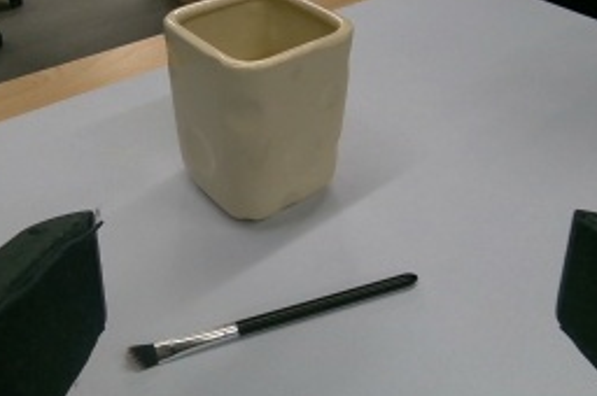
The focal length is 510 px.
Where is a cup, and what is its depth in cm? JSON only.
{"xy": [257, 45], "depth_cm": 31.4}
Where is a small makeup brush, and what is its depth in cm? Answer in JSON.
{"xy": [148, 355], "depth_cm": 23.8}
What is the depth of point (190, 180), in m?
0.33
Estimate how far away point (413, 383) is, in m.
0.23
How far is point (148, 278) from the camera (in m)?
0.27
